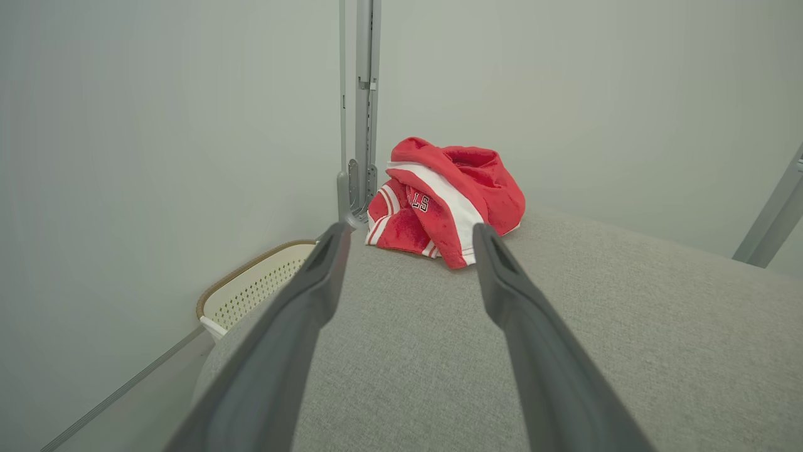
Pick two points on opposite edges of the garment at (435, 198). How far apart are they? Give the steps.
Real size ≈ 20.6 cm
Opposite edges: (384, 184), (519, 222)
Size in the image = sqrt((519 - 384)^2 + (222 - 184)^2) = 140 px
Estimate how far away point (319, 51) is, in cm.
69.4
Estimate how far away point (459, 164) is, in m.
0.45
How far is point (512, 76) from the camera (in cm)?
72.7
